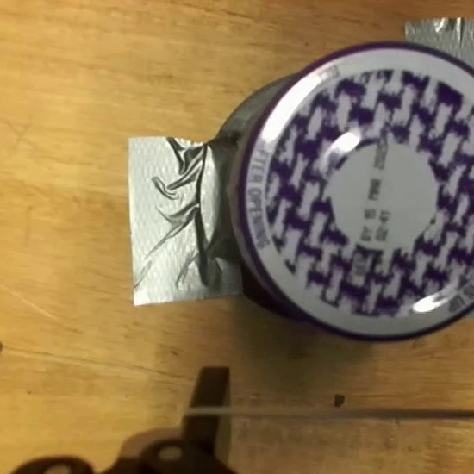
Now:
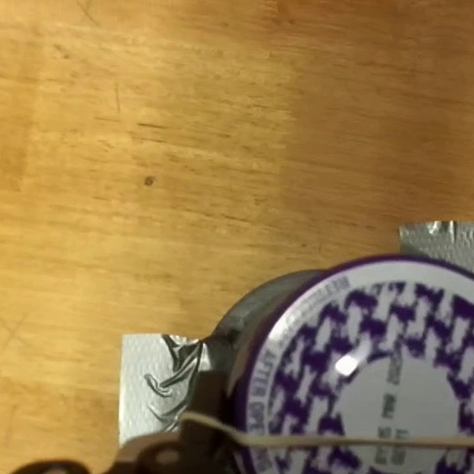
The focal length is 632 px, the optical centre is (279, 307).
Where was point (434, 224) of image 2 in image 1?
[441, 21]
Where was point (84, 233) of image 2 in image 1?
[83, 31]
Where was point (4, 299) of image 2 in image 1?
[9, 101]
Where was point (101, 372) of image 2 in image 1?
[110, 175]
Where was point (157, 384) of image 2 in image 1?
[164, 187]
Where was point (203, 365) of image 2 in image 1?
[209, 169]
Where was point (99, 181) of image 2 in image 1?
out of view
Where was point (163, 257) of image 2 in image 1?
[164, 56]
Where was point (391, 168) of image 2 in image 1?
out of view
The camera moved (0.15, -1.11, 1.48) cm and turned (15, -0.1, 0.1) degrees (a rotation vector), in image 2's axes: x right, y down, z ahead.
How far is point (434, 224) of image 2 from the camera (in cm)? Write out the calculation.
Same point in image 1: (441, 21)
Lens distortion: small
With the camera's turn undone = (441, 21) rotated by (-15, 0.1, -0.1) degrees = (429, 203)
Shift in y = 203 - 224 = -21 px
Pixels from centre = 203 - 307 = -104 px
Depth = (focal length · move down - pixels from centre · move ahead) / shift = (632 · (-1.11) - (-104) · 1.48) / (-21) = (-701.52 - (-153.92)) / (-21) = -547.6 / (-21) = 26.1 cm
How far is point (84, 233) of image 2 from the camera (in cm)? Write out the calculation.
Same point in image 1: (83, 31)
Lens distortion: small
With the camera's turn undone = (83, 31) rotated by (-15, 0.1, -0.1) degrees = (98, 212)
Shift in y = 212 - 233 = -21 px
Pixels from centre = 212 - 307 = -95 px
Depth = (focal length · move down - pixels from centre · move ahead) / shift = (632 · (-1.11) - (-95) · 1.48) / (-21) = (-701.52 - (-140.6)) / (-21) = -560.92 / (-21) = 26.7 cm
